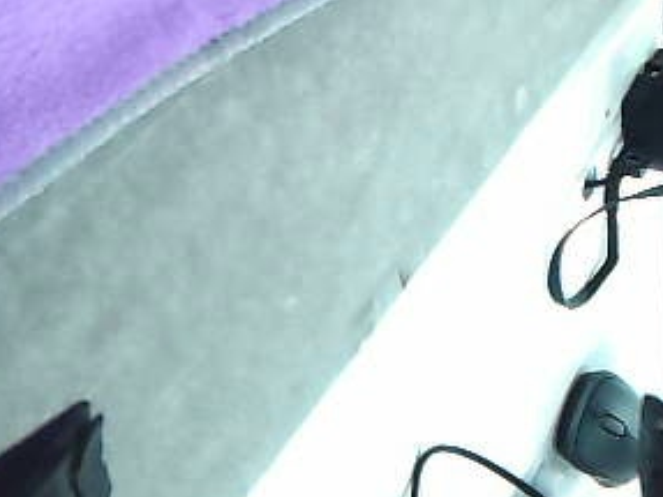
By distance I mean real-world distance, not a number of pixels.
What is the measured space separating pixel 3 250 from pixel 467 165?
0.732ft

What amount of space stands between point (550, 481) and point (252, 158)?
1.189 ft

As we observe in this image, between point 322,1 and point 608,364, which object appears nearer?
point 322,1

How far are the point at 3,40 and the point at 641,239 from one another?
485 millimetres

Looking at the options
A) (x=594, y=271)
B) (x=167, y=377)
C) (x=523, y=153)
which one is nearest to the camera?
(x=167, y=377)

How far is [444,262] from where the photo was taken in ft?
1.400

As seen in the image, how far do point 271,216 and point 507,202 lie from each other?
0.548ft

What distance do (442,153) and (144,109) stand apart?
17.8 centimetres

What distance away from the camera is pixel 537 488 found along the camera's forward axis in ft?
1.914

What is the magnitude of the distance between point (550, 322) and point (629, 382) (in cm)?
16.7

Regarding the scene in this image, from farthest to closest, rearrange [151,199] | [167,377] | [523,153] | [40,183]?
[523,153]
[167,377]
[151,199]
[40,183]

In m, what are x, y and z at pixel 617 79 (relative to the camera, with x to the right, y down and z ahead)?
(0.146, -0.086, 0.527)

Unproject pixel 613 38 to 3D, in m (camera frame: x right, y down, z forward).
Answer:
(0.140, -0.104, 0.510)

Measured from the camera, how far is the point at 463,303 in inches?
17.80

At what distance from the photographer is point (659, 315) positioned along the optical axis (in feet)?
2.284

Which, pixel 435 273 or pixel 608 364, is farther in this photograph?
pixel 608 364

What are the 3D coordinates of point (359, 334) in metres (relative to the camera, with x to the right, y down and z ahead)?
(0.010, 0.031, 0.388)

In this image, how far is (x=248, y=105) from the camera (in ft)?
0.981

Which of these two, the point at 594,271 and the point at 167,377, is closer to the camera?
the point at 167,377

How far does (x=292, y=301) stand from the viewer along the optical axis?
34.6 centimetres

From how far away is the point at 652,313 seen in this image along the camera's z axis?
68.4 centimetres

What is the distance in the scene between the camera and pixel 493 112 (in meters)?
0.426

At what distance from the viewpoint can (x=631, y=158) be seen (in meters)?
0.554
